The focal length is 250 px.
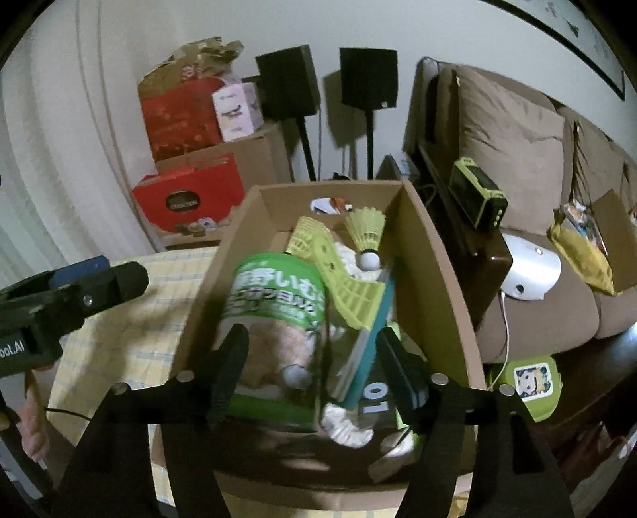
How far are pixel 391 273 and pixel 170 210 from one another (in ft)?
2.000

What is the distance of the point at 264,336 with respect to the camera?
0.166 m

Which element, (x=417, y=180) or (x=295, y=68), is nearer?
(x=295, y=68)

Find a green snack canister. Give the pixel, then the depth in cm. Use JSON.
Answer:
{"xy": [275, 303], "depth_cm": 18.7}

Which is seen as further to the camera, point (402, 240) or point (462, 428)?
point (402, 240)

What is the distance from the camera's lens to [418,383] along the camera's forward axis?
0.236 feet

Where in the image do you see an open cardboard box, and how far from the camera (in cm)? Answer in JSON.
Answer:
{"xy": [428, 255], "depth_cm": 23.8}

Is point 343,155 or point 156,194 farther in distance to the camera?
point 343,155

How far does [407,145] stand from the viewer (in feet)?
2.911

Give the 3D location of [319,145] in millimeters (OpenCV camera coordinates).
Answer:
(15, -485, 920)

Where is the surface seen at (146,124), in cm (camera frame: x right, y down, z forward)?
(-48.7, -39.7, 48.8)

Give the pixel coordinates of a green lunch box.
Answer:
(534, 383)

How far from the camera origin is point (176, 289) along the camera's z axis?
33.9 centimetres

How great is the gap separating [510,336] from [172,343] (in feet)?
2.169

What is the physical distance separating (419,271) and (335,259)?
10.1 centimetres

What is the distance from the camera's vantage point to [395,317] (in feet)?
0.872

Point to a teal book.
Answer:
[370, 339]

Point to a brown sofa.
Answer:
(518, 159)

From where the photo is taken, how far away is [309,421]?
5.69 inches

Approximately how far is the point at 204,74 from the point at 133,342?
0.640 meters

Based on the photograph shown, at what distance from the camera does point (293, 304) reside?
0.192m

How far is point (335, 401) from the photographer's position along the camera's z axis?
15.7cm
